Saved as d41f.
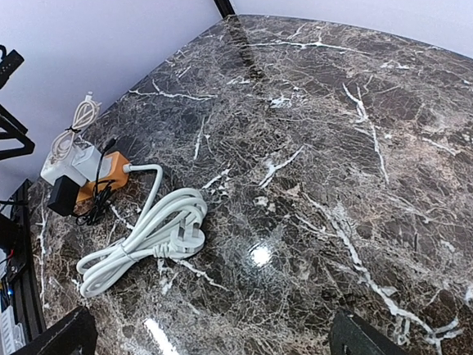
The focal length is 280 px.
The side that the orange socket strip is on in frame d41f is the left.
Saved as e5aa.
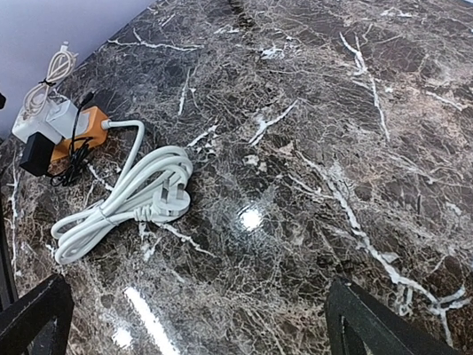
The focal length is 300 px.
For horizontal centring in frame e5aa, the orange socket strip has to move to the right.
